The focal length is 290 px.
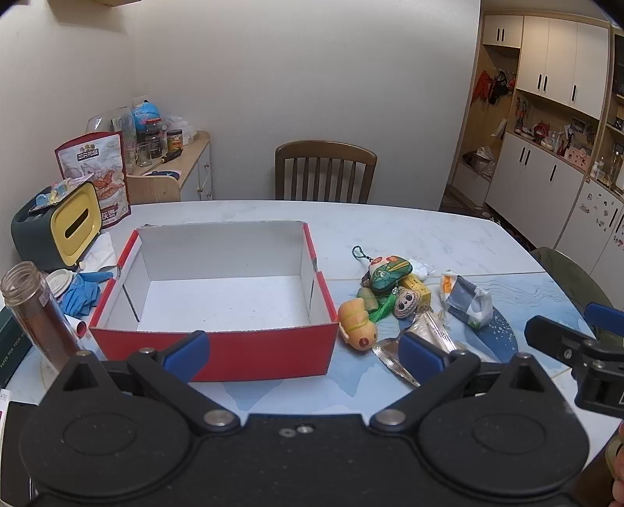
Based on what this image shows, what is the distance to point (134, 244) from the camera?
38.4 cm

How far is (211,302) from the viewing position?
44.5cm

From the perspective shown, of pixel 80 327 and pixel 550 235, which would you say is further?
pixel 550 235

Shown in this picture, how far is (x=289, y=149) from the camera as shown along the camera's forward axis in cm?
120.7

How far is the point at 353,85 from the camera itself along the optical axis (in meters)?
1.05

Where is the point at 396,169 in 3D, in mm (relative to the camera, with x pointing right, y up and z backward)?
(413, 452, -1273)

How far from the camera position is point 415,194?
1.35m

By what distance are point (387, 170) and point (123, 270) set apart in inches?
47.59

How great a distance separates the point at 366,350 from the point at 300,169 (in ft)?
3.58

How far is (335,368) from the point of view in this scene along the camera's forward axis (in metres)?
0.38

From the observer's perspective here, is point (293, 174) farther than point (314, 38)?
Yes

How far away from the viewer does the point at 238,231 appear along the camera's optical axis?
0.45 meters

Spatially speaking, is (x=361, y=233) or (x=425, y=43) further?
(x=425, y=43)

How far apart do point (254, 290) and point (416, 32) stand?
4.111ft

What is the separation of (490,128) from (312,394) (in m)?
2.95

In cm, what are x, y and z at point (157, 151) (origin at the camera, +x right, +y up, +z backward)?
(-61.2, 45.9, -98.6)

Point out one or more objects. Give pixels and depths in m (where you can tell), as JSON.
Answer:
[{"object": "small round doll-face charm", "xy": [406, 302], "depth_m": 0.427}, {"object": "cord", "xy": [390, 271]}, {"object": "dark-green-and-yellow tissue holder", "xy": [59, 230]}, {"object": "yellow-orange plush pig toy", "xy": [357, 322], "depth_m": 0.386}, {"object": "brown wooden chair", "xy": [326, 172], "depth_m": 1.339}, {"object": "white marble-patterned tabletop", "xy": [390, 226], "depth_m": 0.722}]

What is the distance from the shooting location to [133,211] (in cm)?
65.3
